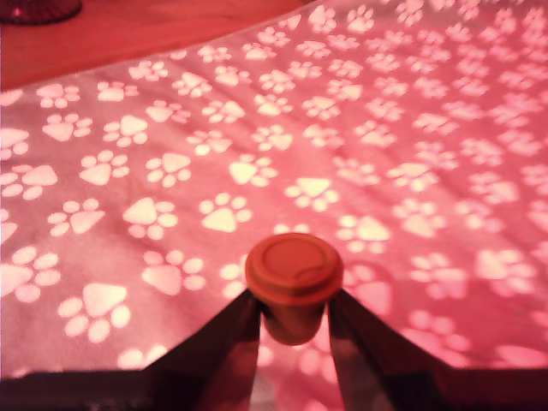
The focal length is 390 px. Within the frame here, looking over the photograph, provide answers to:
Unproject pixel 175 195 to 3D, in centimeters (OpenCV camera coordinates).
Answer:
(-6.5, -0.8, 24.8)

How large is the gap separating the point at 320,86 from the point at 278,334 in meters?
0.281

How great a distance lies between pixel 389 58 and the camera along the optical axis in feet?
1.338

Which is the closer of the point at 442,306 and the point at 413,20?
the point at 442,306

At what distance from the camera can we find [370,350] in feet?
0.272

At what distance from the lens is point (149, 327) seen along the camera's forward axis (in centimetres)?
18.6

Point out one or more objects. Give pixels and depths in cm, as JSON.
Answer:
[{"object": "coffee capsule", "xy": [294, 282], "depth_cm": 10.7}, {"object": "paw-print cloth", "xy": [171, 163], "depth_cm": 26.7}]

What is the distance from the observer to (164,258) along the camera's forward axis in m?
0.214

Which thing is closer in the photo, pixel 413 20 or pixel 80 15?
pixel 80 15

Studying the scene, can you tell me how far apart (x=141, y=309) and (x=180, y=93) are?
198mm

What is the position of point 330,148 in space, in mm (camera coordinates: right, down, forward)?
(41, -46, 295)

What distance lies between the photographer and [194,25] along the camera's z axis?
0.420 meters

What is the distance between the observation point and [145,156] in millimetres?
269

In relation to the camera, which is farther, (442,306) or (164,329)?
(442,306)

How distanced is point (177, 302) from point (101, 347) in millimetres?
39

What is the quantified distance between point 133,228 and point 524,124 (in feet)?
1.115

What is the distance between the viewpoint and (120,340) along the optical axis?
0.596 ft

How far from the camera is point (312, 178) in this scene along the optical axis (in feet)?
0.888
